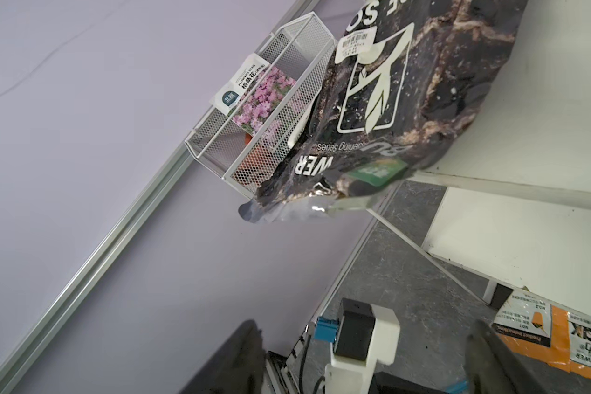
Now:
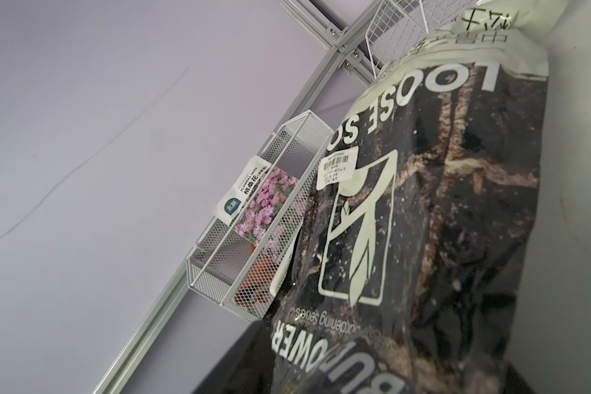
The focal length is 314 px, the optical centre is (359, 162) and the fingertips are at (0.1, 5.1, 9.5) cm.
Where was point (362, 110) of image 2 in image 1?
out of view
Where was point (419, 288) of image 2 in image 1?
[429, 91]
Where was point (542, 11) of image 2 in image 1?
out of view
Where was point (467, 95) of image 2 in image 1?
out of view
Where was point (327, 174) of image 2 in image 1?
[346, 49]
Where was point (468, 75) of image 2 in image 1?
out of view
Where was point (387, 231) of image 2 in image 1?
[400, 80]
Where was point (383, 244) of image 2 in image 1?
[397, 89]
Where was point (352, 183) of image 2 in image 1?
[369, 54]
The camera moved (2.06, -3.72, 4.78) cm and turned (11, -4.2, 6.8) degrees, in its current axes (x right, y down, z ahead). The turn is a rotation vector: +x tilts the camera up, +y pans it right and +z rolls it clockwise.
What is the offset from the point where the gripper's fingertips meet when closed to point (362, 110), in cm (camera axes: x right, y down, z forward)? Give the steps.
Match in image 1: out of view, so can't triangulate
Estimated depth ≈ 18.9 cm
Right of the camera ≈ 0.2 cm
Down from the camera ≈ -2.9 cm
Offset = (right, down, depth) − fingertips = (0.2, -2.9, 18.9) − (0.1, 5.1, 9.5) = (0.1, -8.0, 9.4) cm
Would closing now pinch that exact spot? no
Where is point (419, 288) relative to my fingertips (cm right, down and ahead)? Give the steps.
Match in image 1: (429, 91)
Lens distortion: small, but non-square pixels can throw off triangulation
Estimated depth ≈ 8.1 cm
Right of the camera ≈ 1.5 cm
Down from the camera ≈ 3.1 cm
Offset = (right, down, depth) − fingertips = (1.5, 3.1, 8.1) − (0.1, 5.1, 9.5) = (1.4, -2.0, -1.4) cm
Would closing now pinch that exact spot? no
